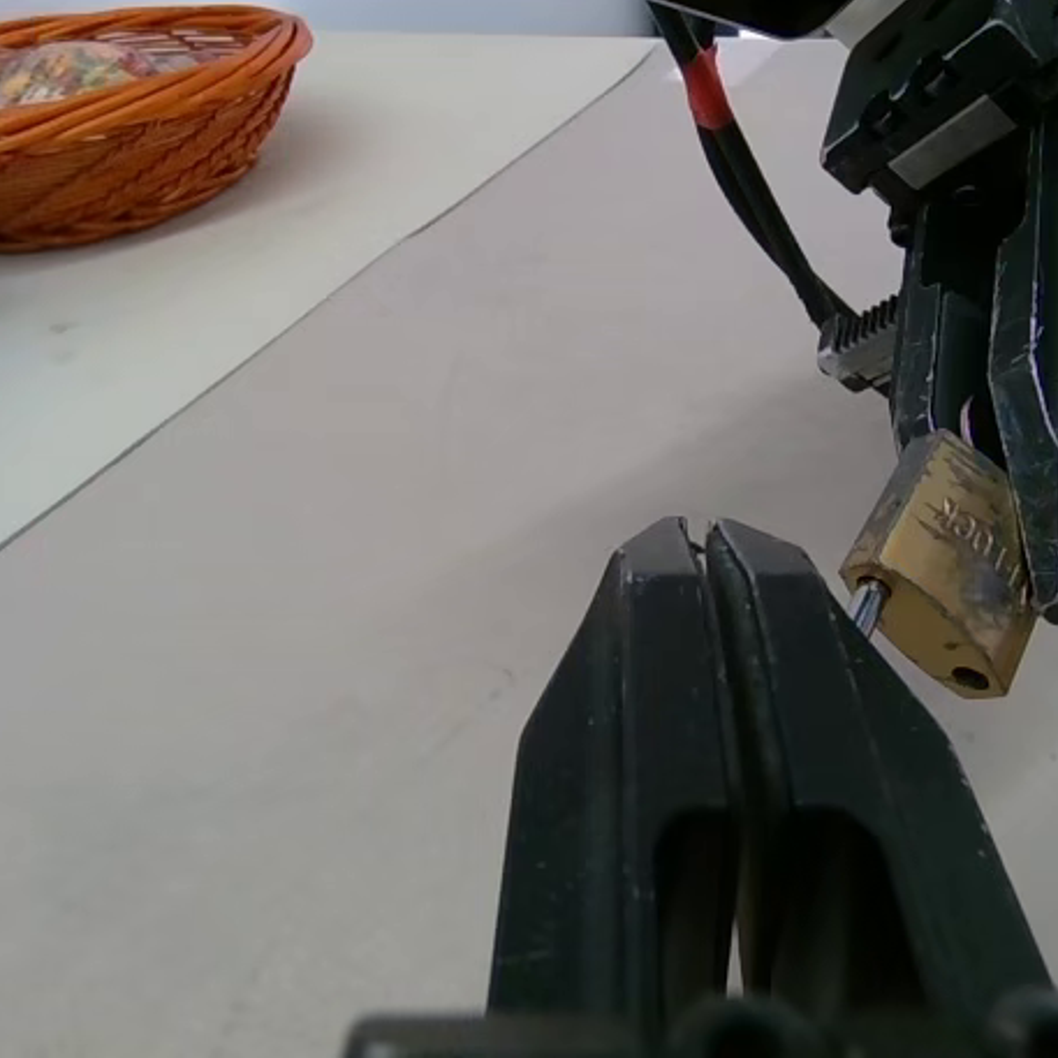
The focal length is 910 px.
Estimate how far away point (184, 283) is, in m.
0.40
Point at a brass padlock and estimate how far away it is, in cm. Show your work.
Location: (938, 538)
Endpoints: (910, 656), (1005, 476)
Size in pixels = √((1005 - 910)² + (656 - 476)²) = 204 px
Actual size ≈ 2.4 cm
Distance = focal length · actual size / size in pixels = 910 · 2.4 / 204 = 10.7 cm
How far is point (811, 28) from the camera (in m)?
0.15
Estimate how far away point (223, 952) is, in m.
0.17
